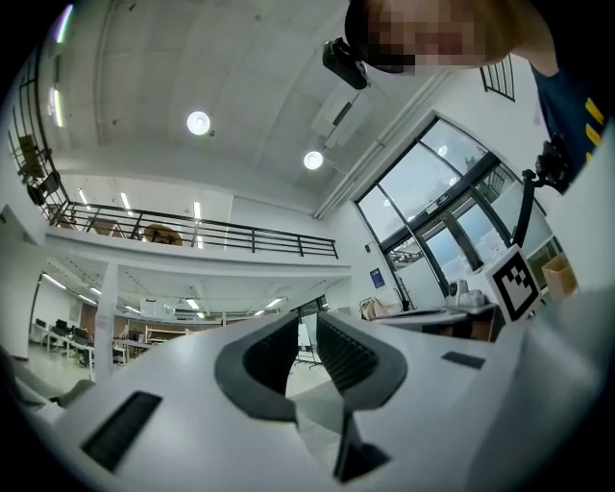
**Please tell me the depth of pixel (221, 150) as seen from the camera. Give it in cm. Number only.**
363

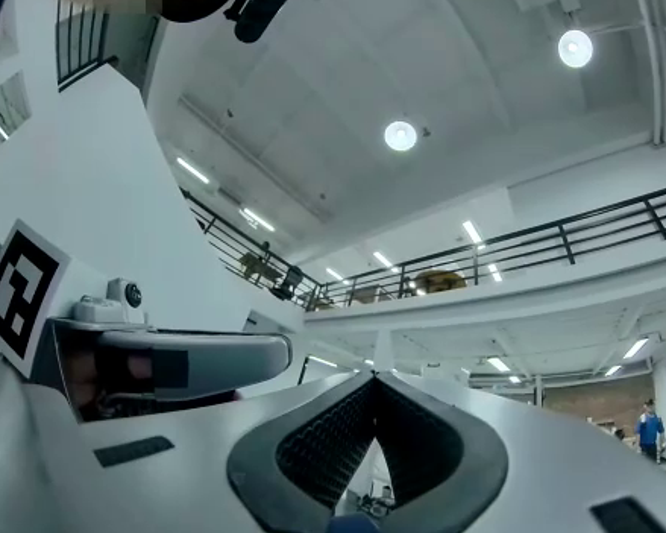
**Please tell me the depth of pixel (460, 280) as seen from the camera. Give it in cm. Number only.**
336

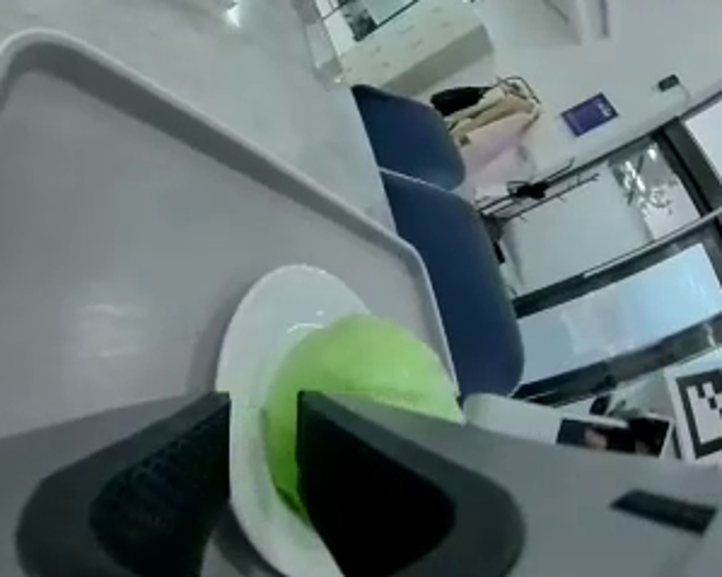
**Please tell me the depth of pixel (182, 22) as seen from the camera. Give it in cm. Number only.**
22

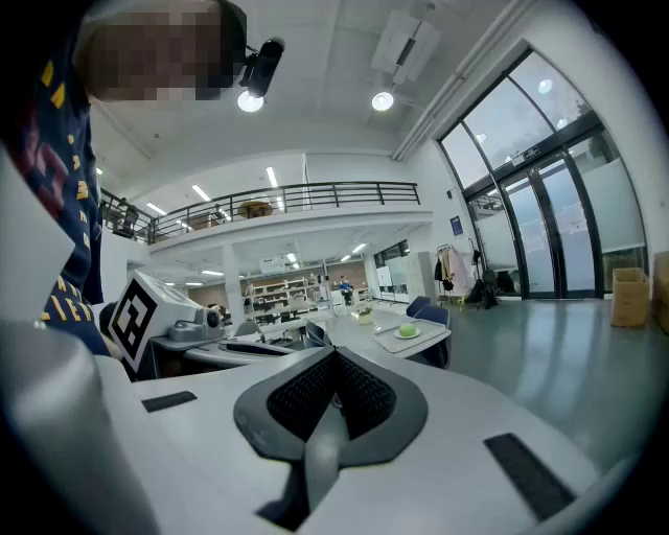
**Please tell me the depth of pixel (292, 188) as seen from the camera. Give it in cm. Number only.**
367

